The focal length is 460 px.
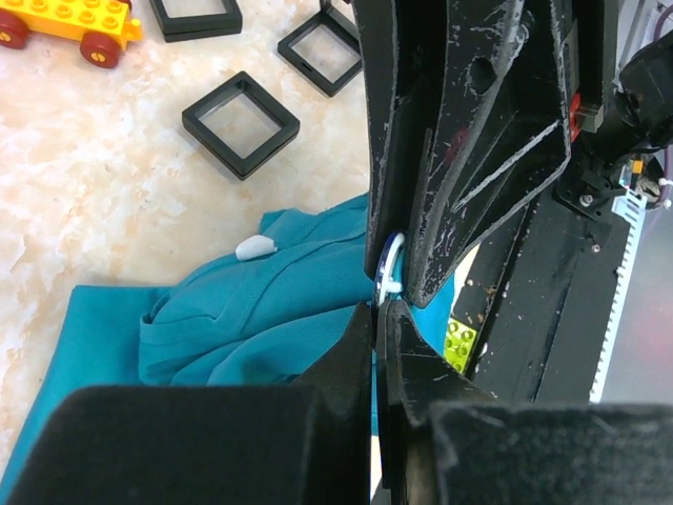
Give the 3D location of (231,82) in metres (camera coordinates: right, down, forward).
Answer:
(-0.089, -0.146, 0.402)

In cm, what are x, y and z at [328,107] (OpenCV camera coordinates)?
(-0.7, -13.7, 43.5)

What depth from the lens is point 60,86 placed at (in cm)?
38.3

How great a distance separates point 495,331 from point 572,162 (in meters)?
0.213

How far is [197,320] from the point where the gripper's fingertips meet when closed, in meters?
0.180

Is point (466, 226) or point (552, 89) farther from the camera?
point (466, 226)

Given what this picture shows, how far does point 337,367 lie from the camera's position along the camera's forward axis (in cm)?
9.1

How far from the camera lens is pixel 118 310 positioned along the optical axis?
0.325 m

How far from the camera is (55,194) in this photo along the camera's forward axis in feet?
1.176

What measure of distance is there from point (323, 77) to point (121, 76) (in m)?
0.171

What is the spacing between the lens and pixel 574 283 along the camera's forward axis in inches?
17.01

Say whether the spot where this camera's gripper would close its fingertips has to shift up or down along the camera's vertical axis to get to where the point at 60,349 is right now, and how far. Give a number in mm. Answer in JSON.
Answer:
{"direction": "down", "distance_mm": 43}

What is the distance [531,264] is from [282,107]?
277 mm

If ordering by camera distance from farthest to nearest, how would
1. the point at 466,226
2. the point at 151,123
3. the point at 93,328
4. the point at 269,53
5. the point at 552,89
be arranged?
the point at 269,53 → the point at 151,123 → the point at 93,328 → the point at 466,226 → the point at 552,89

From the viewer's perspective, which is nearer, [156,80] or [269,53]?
[156,80]

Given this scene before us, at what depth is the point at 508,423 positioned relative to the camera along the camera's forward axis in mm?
32

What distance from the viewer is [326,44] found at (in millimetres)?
455

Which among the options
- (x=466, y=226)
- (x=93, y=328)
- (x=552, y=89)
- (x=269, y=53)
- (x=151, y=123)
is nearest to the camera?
(x=552, y=89)

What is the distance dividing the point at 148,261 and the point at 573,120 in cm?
30.9

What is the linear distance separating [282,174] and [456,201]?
27.7cm

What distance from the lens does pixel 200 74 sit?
41.5 centimetres

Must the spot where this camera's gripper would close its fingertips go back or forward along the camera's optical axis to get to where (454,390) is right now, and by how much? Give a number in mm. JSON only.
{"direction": "back", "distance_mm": 115}

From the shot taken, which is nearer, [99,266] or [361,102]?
[99,266]

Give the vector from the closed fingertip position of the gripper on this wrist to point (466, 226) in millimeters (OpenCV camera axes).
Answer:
(31, -29, 11)

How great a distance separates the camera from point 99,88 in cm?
39.1

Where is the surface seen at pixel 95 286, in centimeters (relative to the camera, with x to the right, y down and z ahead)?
(-16.2, 2.3, 32.4)

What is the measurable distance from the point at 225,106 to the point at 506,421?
418 millimetres
